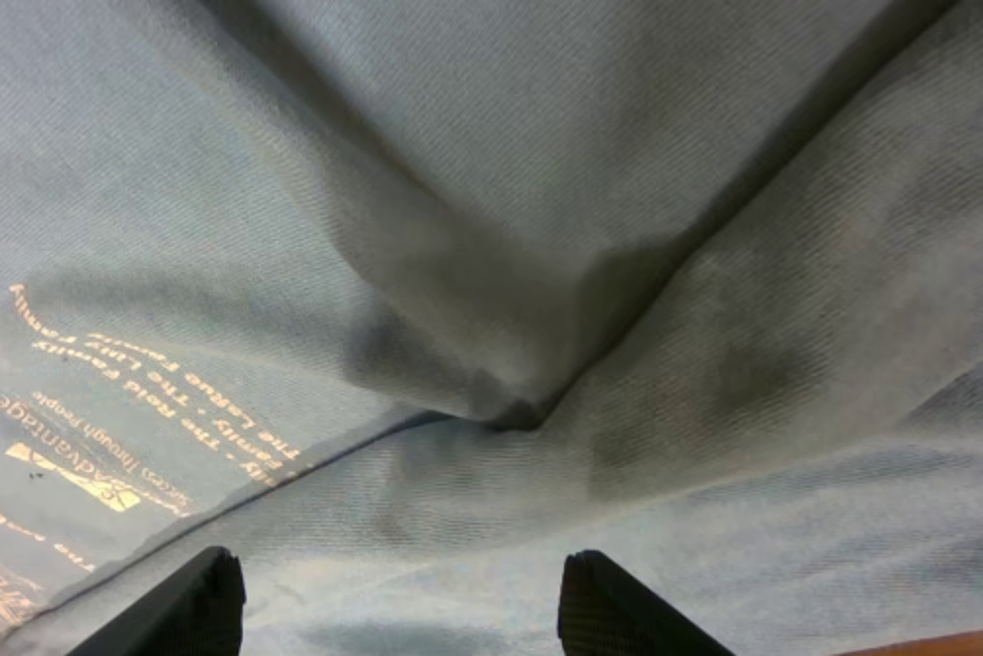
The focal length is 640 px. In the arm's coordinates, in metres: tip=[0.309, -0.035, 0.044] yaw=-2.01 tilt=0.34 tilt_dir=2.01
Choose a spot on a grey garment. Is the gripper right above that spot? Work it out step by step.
Grey garment: pixel (568, 263)
Spot straight below the gripper: (451, 381)
Gap right in the picture ≈ 0.018 m
Gap up in the picture ≈ 0.027 m
Picture right, in the arm's axes = (cos(yaw), sin(yaw)) = (cos(-2.01), sin(-2.01)) = (-0.425, -0.905)
Picture up, in the arm's axes = (-sin(yaw), cos(yaw)) = (0.905, -0.425)
Move = gap right × picture right + gap up × picture up = 0.018 × (-0.425, -0.905) + 0.027 × (0.905, -0.425) = (0.017, -0.028) m
New position = tip + move = (0.309, -0.035) + (0.017, -0.028) = (0.326, -0.063) m
Length of the move = √(0.017² + (-0.028)²) = 0.033 m
Lined up (within 0.02 m)? 0.033 ≥ 0.02, so no
